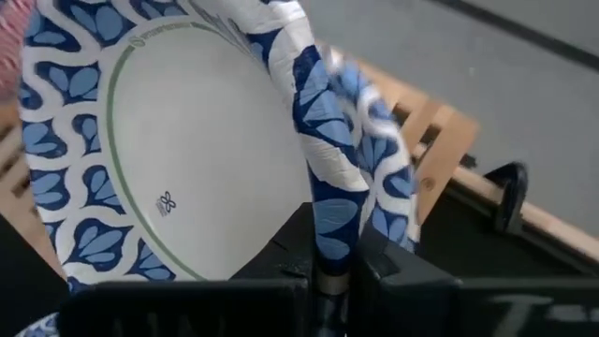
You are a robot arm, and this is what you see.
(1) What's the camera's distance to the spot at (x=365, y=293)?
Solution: Estimated at 68 millimeters.
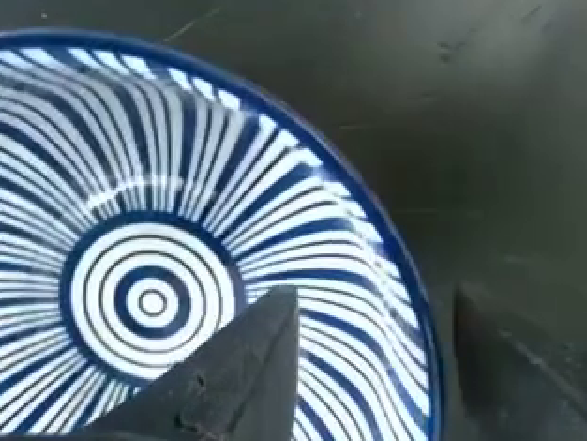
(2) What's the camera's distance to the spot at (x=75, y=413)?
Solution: Estimated at 146 millimeters.
